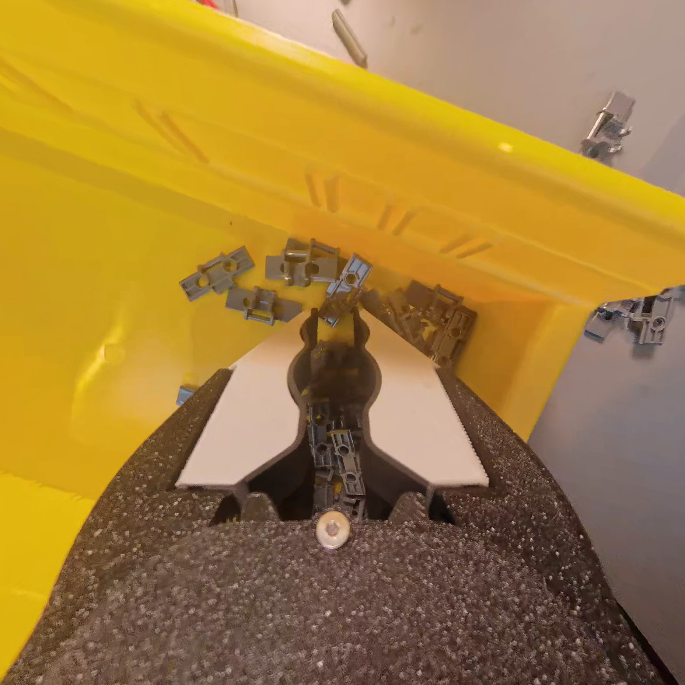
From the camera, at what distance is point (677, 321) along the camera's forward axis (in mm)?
155

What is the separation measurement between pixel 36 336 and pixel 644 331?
12.61 inches

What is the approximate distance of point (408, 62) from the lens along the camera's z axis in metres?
0.139

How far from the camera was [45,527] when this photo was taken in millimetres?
156

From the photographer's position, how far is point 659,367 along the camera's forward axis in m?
0.159

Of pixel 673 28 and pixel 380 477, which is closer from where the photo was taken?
pixel 380 477

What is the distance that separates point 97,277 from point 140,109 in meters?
0.109

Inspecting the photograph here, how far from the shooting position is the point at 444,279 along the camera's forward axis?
5.33 inches

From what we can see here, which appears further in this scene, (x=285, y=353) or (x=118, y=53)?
(x=285, y=353)

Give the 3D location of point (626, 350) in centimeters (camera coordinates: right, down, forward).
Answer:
(15.2, 0.4, 15.9)

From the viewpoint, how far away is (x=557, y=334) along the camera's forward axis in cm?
10.8

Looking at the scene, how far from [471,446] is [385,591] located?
0.038 metres

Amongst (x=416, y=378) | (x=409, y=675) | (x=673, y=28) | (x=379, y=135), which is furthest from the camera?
(x=673, y=28)

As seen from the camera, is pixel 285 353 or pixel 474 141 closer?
pixel 474 141

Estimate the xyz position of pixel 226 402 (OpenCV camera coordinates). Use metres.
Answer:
(-0.032, 0.017, 0.083)

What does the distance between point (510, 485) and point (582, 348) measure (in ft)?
0.447

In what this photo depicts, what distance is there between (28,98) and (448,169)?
13.7cm

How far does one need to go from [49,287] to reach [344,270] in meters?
0.155

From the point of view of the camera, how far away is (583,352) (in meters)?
0.159

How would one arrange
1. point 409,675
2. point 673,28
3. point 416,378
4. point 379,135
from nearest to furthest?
1. point 409,675
2. point 379,135
3. point 416,378
4. point 673,28

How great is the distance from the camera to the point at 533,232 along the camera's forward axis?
0.072m

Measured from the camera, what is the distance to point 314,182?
8.7 cm

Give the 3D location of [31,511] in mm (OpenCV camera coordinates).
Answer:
(-168, 91, 161)
